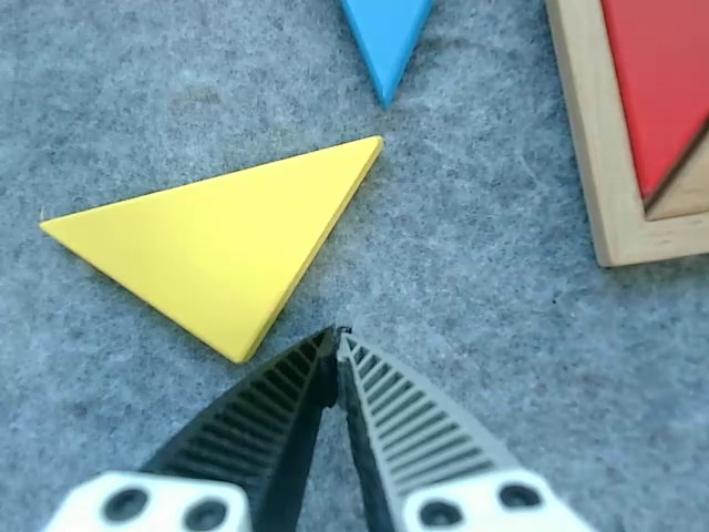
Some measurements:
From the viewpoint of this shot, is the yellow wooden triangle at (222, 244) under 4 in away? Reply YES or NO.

NO

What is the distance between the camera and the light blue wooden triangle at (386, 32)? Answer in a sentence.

The z-distance from the camera to the light blue wooden triangle at (386, 32) is 4.9 in.

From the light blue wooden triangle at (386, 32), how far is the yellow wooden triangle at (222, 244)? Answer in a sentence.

The light blue wooden triangle at (386, 32) and the yellow wooden triangle at (222, 244) sit about 2.6 in from each other.

